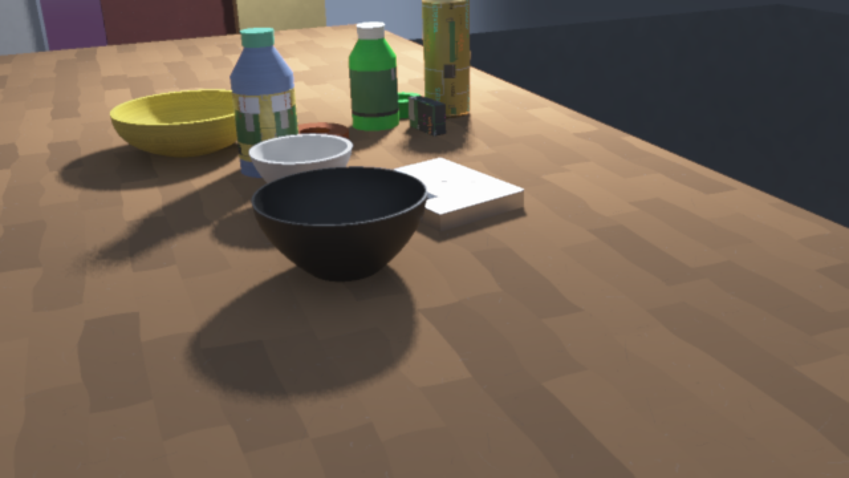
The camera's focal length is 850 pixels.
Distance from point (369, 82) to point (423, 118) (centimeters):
7
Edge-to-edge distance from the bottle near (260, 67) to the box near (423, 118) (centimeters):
16
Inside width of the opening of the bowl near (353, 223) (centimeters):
12
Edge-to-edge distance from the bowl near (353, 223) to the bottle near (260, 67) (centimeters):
16
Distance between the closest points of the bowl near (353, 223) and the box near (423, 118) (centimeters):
28
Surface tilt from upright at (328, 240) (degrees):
16
